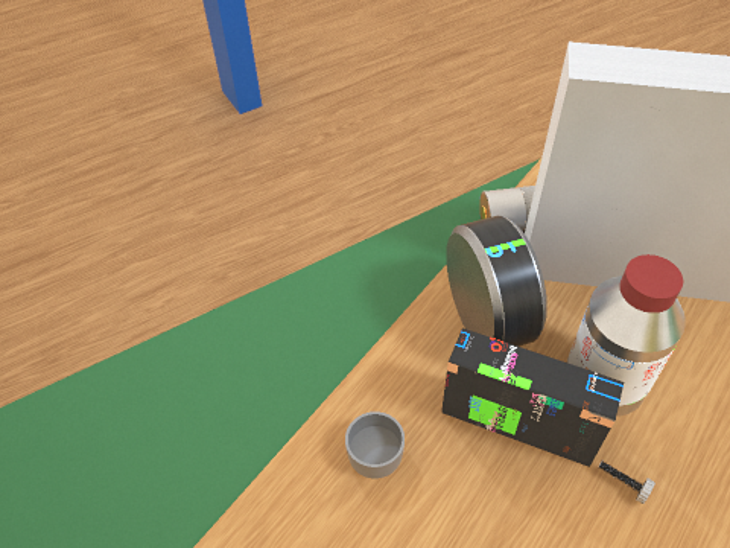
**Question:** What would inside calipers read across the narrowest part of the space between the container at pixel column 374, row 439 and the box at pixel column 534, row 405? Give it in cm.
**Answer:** 3.1cm

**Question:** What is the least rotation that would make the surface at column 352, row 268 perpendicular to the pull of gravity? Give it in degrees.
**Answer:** 0°

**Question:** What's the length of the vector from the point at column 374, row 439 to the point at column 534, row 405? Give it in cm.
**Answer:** 10.0cm

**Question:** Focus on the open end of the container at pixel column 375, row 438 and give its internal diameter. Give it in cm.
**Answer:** 3.2cm

